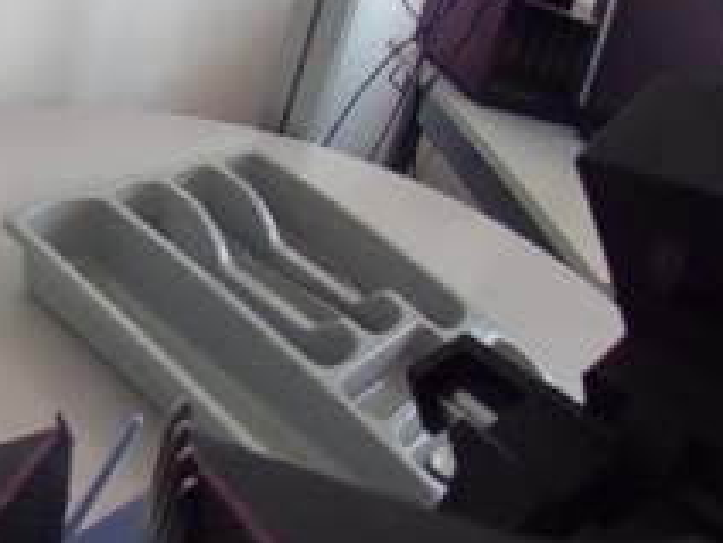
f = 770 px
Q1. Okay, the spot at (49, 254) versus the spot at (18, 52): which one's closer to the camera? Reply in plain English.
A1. Comparing how far the spot at (49, 254) and the spot at (18, 52) are from the camera, the nearer is the spot at (49, 254).

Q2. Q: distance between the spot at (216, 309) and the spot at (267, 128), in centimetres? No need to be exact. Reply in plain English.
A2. Measured in 3D, the distance from the spot at (216, 309) to the spot at (267, 128) is 48 centimeters.

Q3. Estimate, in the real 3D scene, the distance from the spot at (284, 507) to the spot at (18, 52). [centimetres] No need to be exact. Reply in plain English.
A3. The distance of the spot at (284, 507) from the spot at (18, 52) is about 83 centimeters.

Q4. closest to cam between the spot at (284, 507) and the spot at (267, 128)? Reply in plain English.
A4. Of the spot at (267, 128) and the spot at (284, 507), the one nearer the lens is the spot at (284, 507).

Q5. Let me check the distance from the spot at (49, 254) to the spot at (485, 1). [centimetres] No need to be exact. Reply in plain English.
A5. In the real scene, the spot at (49, 254) and the spot at (485, 1) are separated by 97 centimeters, point to point.

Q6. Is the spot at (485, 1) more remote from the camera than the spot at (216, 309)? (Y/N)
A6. Y

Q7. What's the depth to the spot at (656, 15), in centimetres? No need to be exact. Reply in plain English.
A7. Seen from the camera, the spot at (656, 15) lies at a depth of 110 centimeters.

